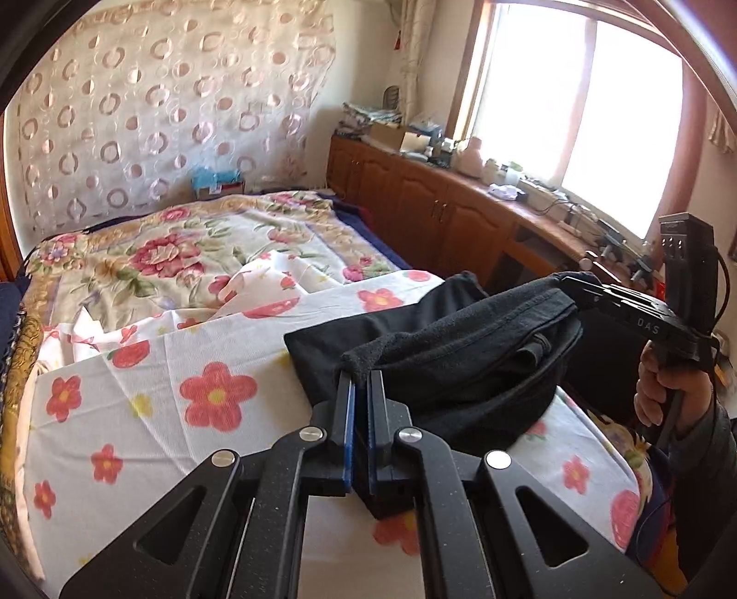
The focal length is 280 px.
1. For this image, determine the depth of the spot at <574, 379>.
615 mm.
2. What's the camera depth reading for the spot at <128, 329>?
463 mm.
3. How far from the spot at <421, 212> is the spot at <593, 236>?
901 mm.
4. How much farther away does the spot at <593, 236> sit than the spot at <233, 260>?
164 mm.
